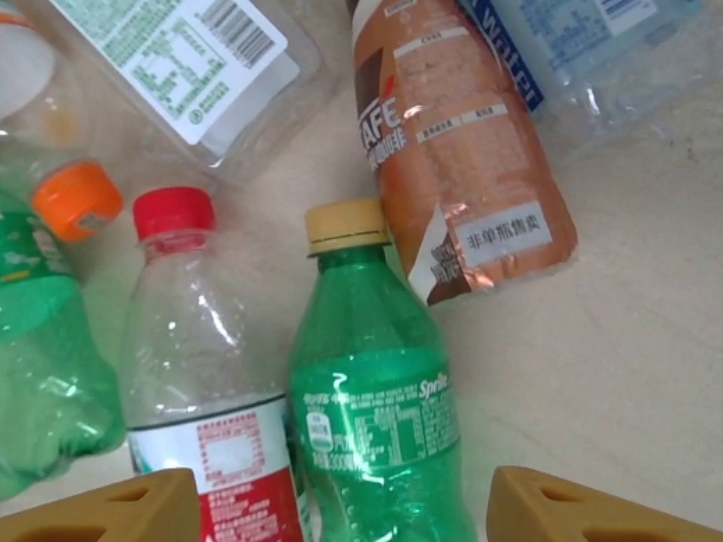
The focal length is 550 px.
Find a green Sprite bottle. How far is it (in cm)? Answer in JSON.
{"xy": [378, 438], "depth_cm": 18.2}
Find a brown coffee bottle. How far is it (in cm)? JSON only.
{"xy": [455, 146], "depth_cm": 17.4}
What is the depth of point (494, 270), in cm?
17.2
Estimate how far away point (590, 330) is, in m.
0.231
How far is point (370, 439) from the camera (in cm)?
18.2
